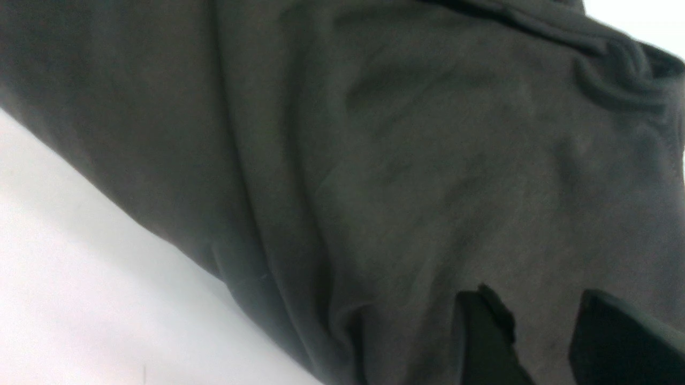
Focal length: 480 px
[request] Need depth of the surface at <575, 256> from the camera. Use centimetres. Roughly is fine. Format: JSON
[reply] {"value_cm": 25}
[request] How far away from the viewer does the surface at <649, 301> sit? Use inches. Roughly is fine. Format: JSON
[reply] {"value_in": 10}
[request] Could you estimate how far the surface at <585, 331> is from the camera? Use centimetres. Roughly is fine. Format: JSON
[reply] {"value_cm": 11}
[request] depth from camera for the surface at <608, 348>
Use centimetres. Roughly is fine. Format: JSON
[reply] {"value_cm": 10}
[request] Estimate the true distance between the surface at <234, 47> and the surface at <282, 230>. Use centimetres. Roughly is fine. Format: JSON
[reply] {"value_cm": 9}
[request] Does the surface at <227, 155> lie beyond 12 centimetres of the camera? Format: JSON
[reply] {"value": true}
